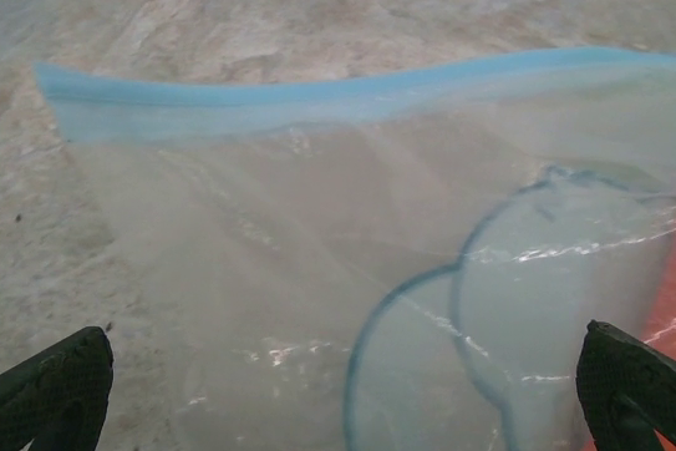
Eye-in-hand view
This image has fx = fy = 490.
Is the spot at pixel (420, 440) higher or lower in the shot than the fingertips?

The spot at pixel (420, 440) is lower in the shot.

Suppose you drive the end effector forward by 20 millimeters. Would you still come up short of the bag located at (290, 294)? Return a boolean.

True

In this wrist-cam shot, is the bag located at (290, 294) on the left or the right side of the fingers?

I'm going with left.

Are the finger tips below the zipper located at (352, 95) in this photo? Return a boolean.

True.

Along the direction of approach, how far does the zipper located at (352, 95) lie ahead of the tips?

I'd say 14.0 centimeters.

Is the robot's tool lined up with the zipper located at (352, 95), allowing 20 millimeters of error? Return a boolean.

True

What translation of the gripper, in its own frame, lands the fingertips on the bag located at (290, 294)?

You'd move 1.6 centimeters to the left, 2.4 centimeters down and 4.6 centimeters forward.

